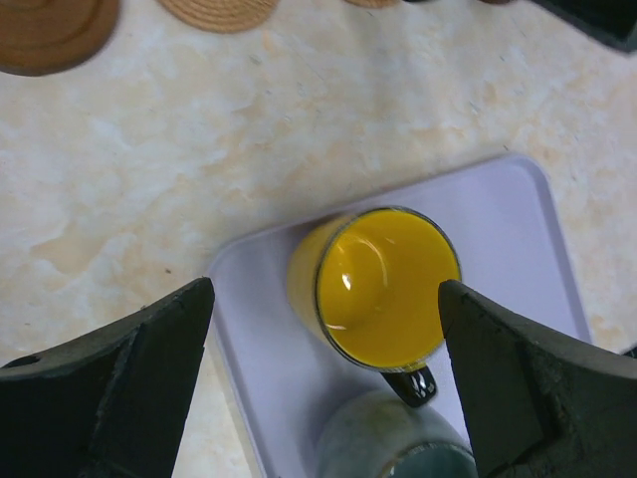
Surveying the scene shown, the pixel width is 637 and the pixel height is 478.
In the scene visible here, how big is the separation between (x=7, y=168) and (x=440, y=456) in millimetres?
298

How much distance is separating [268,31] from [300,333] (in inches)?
8.63

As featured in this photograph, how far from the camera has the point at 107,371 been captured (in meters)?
0.079

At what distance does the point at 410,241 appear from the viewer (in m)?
0.243

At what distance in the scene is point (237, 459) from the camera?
0.260 metres

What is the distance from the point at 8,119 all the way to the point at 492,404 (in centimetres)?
28.8

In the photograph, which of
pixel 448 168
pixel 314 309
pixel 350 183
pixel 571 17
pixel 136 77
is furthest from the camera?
pixel 448 168

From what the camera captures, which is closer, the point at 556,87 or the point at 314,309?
the point at 314,309

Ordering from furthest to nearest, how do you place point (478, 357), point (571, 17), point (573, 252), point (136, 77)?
point (573, 252) > point (136, 77) > point (571, 17) > point (478, 357)

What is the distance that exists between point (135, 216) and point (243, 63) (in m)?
0.130

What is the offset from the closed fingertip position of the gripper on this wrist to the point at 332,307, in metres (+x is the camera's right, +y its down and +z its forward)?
(0.006, 0.029, 0.129)

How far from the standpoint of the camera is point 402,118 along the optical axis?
313mm

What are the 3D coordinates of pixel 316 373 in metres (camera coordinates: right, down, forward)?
(-0.005, 0.096, 0.278)

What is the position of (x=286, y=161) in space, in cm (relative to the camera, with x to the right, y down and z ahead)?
(-2.7, -5.6, 28.1)

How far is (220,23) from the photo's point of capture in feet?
0.873

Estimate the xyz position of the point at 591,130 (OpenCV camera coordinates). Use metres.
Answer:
(0.265, -0.107, 0.380)

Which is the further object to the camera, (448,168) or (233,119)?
(448,168)

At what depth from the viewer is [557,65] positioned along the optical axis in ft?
1.214

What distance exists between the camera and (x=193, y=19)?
0.261 metres

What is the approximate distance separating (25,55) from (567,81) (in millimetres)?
440

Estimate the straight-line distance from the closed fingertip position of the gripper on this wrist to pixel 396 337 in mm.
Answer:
109

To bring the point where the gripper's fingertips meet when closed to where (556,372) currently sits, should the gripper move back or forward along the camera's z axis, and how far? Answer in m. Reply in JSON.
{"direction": "back", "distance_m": 0.076}

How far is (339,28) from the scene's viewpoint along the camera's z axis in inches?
11.80

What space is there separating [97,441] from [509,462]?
0.303 feet

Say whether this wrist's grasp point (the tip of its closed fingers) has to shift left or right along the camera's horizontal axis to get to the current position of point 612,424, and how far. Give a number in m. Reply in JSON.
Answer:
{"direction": "right", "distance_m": 0.044}

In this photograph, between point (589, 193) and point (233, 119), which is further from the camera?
point (589, 193)

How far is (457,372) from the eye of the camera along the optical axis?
0.421ft
